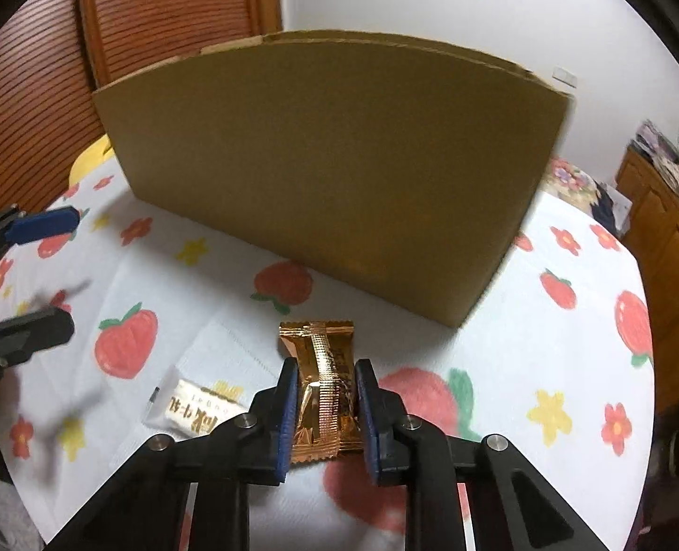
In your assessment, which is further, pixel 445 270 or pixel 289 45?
pixel 445 270

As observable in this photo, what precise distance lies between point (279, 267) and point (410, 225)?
8.8 centimetres

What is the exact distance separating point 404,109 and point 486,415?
130mm

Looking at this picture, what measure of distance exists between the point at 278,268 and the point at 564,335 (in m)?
0.184

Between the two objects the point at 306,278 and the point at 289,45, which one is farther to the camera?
the point at 306,278

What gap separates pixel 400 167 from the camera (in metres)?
0.093

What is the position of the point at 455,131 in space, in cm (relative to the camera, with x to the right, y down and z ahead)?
(3.4, -4.3, 7.3)

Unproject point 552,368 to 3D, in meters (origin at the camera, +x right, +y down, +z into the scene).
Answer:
(0.122, 0.050, 0.125)

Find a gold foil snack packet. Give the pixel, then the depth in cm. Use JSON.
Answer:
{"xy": [322, 356], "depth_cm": 11.4}

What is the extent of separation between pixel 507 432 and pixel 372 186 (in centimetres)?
12.6

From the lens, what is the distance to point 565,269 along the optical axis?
174 millimetres

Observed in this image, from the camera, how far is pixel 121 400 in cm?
10.9

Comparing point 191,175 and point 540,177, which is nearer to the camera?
point 540,177

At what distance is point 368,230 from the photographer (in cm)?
12.3

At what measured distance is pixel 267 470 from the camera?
5.9cm

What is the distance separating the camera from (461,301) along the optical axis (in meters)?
0.124

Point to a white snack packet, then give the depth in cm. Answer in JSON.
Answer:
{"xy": [198, 408], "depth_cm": 9.9}

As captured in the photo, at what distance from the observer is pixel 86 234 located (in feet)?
0.652

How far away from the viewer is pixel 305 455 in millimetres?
94

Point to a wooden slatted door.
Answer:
[28,98]
